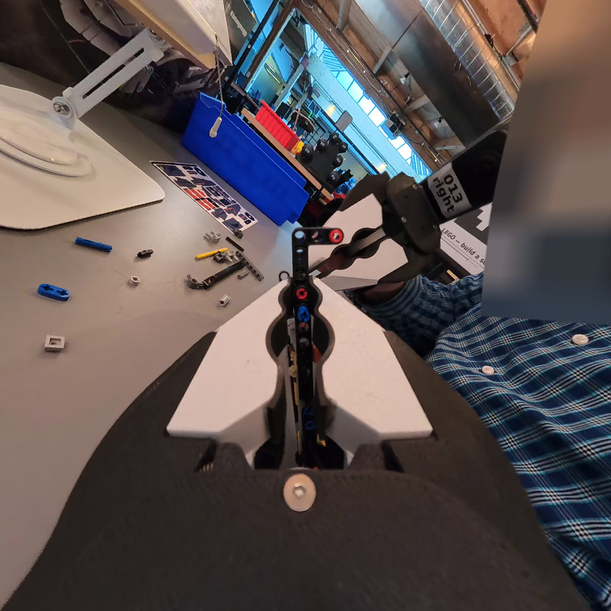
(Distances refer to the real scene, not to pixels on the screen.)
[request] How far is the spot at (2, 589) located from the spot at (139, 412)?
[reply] Roughly 100 mm.
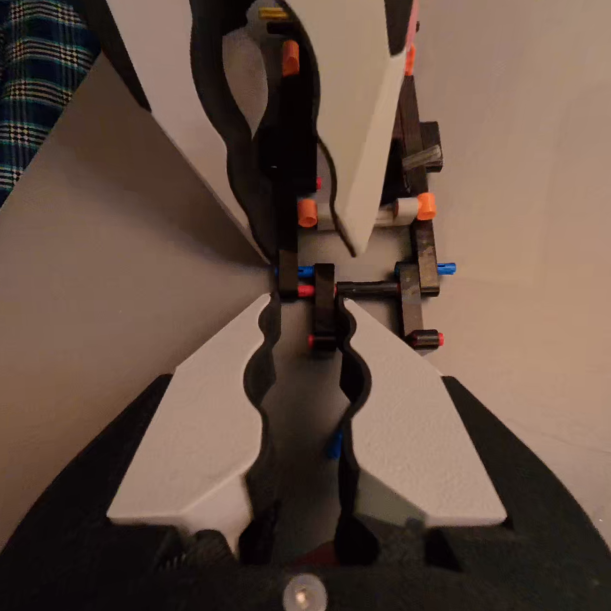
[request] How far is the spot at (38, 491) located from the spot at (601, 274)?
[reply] Roughly 242 mm.
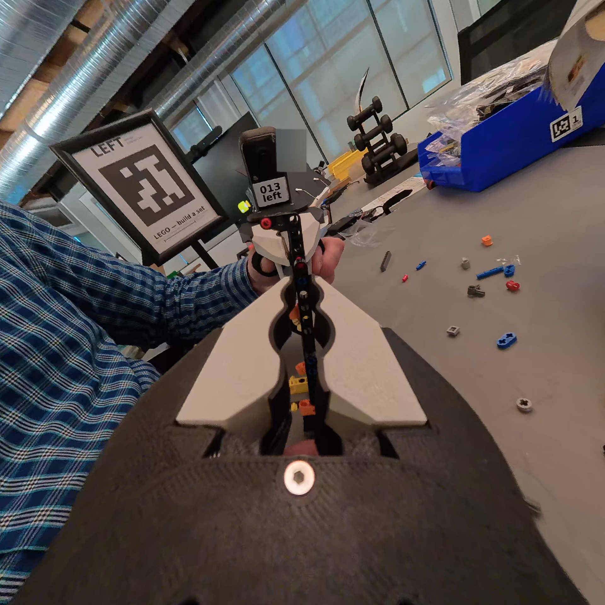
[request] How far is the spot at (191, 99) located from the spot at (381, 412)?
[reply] Roughly 5421 mm.
